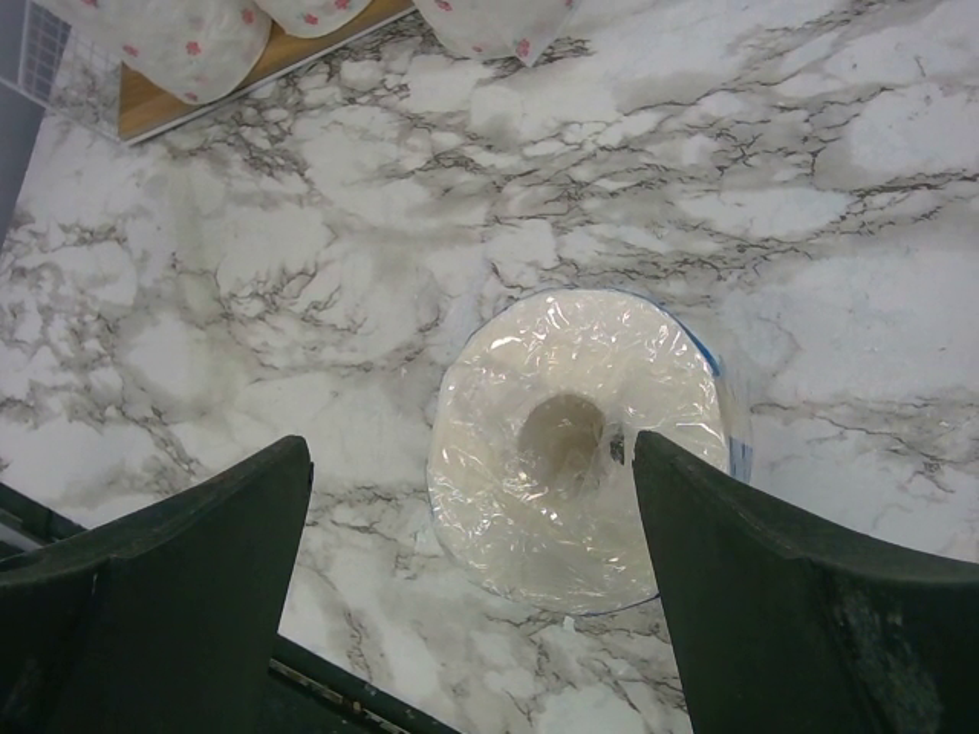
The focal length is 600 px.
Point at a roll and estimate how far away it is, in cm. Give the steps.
Location: (548, 396)
Endpoints: (487, 588), (656, 308)
Size in the image = sqrt((656 - 487)^2 + (588 - 308)^2) = 327 px
Real size ≈ 11.0 cm
Distance from the camera = focal length * real size / size in the image = 600 * 11.0 / 327 = 20.2 cm
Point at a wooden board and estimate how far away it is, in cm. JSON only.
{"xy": [150, 110], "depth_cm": 48.5}
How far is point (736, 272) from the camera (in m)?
0.29
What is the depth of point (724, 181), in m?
0.30
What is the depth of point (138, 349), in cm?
46.2
